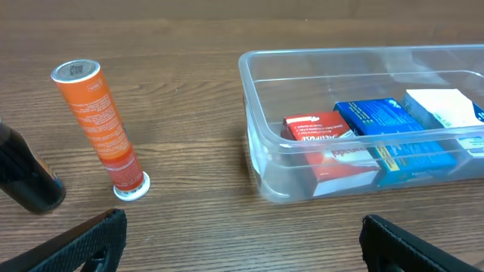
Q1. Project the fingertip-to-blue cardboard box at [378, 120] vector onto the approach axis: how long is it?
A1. 0.192 meters along the approach axis.

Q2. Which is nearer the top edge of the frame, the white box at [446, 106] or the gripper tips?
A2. The white box at [446, 106] is nearer the top of the frame than the gripper tips.

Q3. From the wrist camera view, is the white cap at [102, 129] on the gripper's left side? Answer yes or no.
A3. yes

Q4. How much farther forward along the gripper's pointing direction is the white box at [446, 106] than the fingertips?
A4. That'd be 0.208 meters.

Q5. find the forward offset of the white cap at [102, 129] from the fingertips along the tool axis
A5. Approximately 0.086 meters.

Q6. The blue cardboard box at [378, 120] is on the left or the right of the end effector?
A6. Right.

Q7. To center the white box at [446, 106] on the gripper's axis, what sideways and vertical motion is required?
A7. It's 0.244 meters to the right and 0.023 meters down in the gripper's frame.

